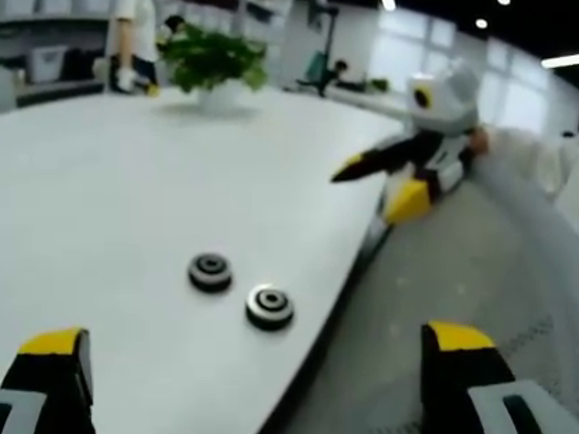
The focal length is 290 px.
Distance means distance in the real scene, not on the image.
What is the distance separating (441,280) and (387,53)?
534.6 centimetres

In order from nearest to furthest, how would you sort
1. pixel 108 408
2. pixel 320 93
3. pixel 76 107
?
pixel 108 408 < pixel 76 107 < pixel 320 93

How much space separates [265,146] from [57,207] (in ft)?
1.642

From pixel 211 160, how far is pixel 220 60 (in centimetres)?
44.5

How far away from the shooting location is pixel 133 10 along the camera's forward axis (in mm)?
1014

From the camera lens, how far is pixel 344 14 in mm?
4356

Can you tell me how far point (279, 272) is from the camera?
1.048 feet

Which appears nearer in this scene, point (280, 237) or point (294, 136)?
point (280, 237)

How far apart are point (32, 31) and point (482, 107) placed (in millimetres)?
6138

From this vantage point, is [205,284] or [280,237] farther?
[280,237]

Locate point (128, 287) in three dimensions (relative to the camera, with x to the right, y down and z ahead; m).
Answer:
(-0.151, 0.070, 0.245)

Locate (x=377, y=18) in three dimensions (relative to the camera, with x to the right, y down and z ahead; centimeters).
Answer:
(169.0, -341.6, 420.0)

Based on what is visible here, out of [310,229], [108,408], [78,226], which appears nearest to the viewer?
[108,408]

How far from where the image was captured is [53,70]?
4.966ft

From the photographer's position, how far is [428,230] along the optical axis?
0.298 meters

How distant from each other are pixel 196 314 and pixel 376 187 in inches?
18.76

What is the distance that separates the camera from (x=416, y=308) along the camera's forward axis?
0.727 feet

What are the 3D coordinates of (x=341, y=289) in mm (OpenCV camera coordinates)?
(59, 80, 318)

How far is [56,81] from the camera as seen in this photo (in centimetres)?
155.6

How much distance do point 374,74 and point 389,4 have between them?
4.494 ft

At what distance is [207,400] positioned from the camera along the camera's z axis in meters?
0.177

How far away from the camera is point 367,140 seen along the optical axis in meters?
1.018

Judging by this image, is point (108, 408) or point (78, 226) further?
point (78, 226)
